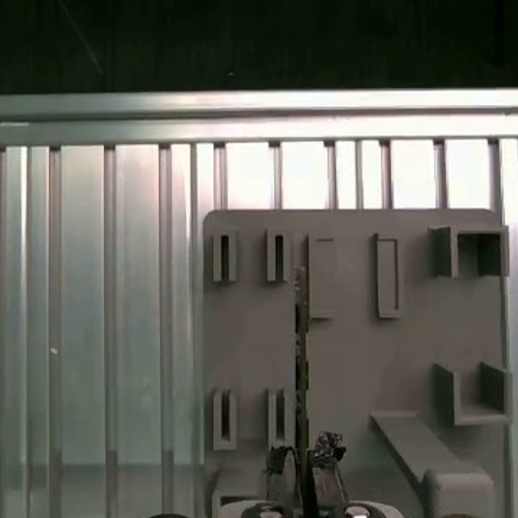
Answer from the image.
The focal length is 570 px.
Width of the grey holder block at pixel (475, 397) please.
approx. 1.9 inches
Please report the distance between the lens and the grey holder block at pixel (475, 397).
approx. 15.4 inches
